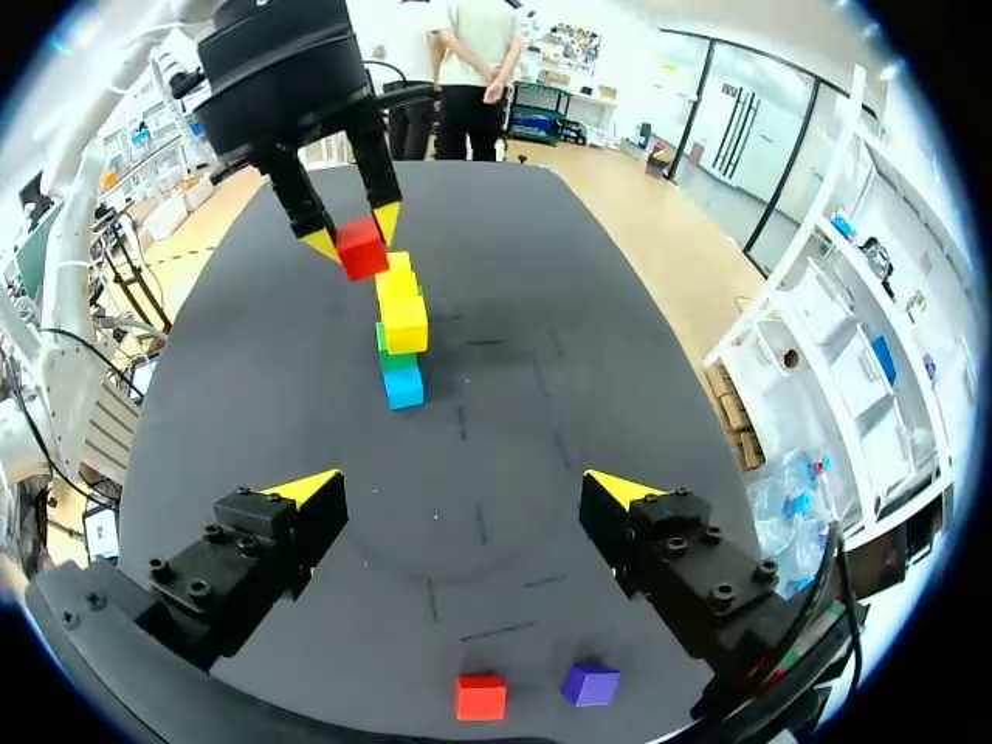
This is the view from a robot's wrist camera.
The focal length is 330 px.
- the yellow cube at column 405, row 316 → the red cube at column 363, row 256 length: 53 mm
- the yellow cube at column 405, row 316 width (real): 29 mm
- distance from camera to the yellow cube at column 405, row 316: 229 mm
